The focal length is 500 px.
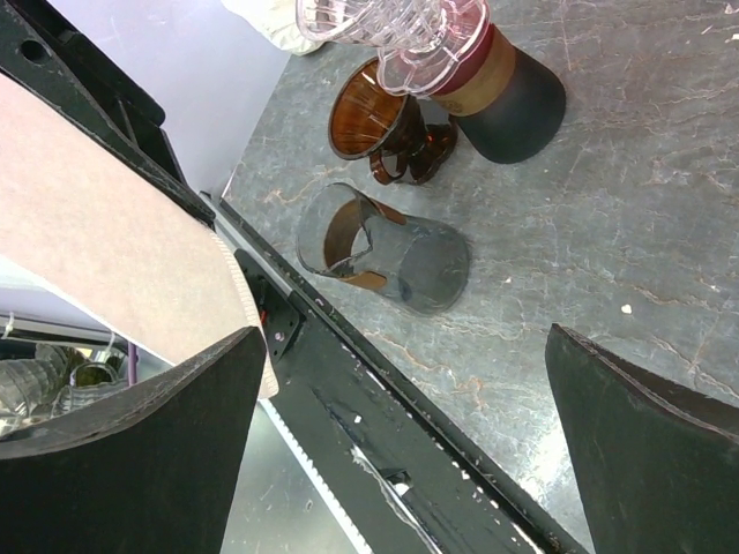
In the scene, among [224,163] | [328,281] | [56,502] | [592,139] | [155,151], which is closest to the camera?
[56,502]

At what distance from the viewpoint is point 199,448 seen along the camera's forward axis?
4.19 inches

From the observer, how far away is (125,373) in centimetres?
87.5

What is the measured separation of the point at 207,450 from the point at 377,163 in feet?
1.19

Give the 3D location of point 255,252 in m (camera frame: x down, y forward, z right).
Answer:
(-0.034, 0.695, -0.153)

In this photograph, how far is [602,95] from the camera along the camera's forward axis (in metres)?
0.38

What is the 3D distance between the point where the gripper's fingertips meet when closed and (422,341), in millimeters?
309

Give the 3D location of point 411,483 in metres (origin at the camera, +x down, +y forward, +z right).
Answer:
(0.175, 0.419, 0.037)

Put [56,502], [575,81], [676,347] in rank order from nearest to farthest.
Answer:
[56,502] < [676,347] < [575,81]

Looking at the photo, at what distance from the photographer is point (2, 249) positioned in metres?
0.12

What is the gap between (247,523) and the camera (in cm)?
55.6

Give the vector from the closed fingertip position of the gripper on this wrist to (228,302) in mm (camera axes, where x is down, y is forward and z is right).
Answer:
(-9, 30, -59)

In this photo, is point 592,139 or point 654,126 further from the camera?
point 592,139

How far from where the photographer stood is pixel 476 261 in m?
0.43

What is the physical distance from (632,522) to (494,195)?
371 millimetres

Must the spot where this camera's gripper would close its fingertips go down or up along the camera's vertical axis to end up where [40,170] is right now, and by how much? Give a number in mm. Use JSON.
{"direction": "up", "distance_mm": 47}

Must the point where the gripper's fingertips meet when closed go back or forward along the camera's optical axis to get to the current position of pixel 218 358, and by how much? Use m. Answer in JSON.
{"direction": "back", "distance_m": 0.031}

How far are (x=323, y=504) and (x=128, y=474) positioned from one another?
0.45 meters

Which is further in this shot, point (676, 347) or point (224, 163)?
point (224, 163)

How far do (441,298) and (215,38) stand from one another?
58.0cm

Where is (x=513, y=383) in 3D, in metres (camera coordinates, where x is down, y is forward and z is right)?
(0.083, 0.378, 0.112)

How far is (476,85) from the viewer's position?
35.0cm

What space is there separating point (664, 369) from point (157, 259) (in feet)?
0.99

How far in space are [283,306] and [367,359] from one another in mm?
153

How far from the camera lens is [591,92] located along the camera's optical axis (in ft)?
1.28

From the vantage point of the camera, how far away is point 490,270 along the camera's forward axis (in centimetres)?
41.9

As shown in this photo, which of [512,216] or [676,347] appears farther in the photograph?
[512,216]
